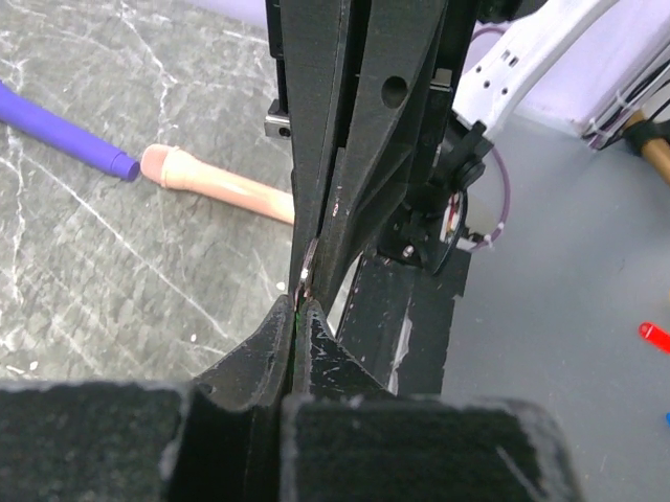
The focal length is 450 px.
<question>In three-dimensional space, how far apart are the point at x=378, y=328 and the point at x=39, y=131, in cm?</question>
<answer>Straight line: 44.5 cm.</answer>
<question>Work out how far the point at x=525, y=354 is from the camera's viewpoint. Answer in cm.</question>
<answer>About 50.6 cm from the camera.</answer>
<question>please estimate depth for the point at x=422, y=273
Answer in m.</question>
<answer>Somewhere near 0.531 m.</answer>
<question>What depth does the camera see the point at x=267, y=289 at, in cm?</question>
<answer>Approximately 48.7 cm.</answer>
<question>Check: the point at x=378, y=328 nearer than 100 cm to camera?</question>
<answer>Yes</answer>
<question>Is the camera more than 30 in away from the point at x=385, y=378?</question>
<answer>No</answer>
